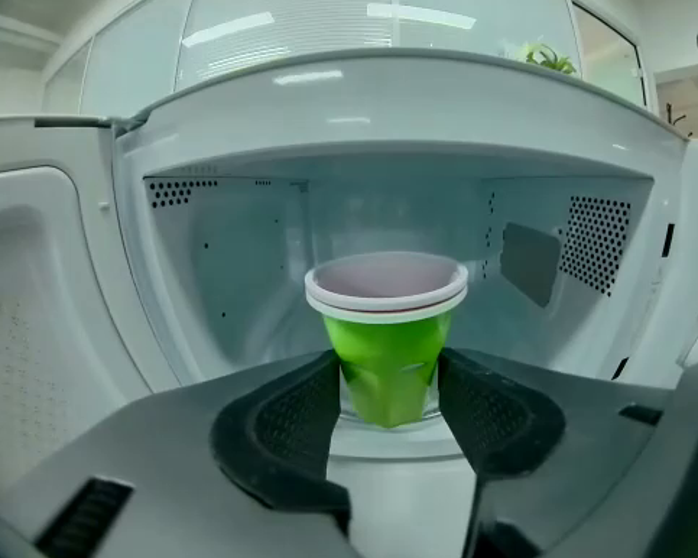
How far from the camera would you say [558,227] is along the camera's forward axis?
0.128 m

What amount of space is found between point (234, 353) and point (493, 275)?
0.318 metres

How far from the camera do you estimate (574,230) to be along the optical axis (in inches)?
4.34

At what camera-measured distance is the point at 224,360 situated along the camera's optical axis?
0.178m

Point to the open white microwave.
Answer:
(214, 240)

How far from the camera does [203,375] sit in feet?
0.538

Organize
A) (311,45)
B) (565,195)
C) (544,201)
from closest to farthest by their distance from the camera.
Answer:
(565,195), (544,201), (311,45)

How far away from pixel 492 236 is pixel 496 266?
46mm

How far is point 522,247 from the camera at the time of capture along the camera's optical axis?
0.622ft

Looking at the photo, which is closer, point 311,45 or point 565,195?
point 565,195

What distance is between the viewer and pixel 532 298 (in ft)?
0.573

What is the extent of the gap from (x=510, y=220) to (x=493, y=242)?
0.056 meters

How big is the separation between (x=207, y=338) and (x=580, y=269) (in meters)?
0.289

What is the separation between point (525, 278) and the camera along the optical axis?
187mm

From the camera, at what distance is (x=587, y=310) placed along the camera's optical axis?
0.103 m

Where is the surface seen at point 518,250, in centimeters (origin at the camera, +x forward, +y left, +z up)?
(19.9, -18.8, 2.6)

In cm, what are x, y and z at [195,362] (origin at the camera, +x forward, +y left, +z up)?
(15.7, 12.0, -6.7)

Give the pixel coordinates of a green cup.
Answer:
(388, 357)

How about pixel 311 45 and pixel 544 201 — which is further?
pixel 311 45
